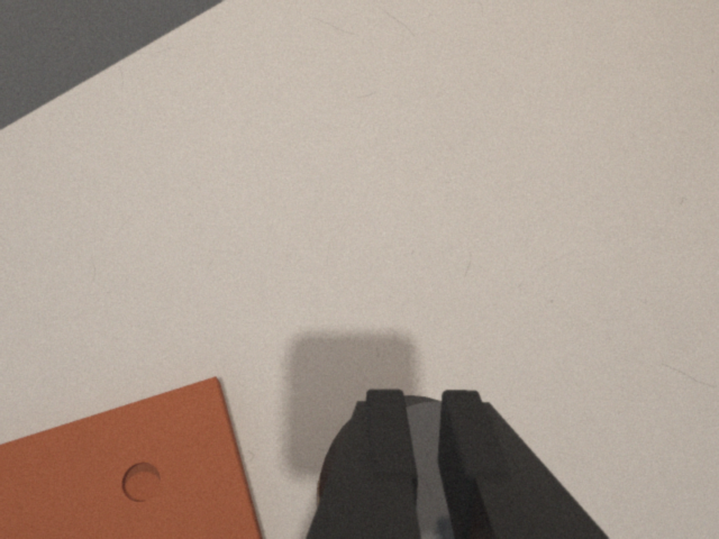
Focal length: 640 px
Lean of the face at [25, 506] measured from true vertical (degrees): 90 deg
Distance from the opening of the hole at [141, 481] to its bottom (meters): 0.004 metres
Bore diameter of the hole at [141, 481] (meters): 0.012 metres
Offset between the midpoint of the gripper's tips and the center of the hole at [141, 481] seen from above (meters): 0.071 metres
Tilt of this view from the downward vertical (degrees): 21 deg
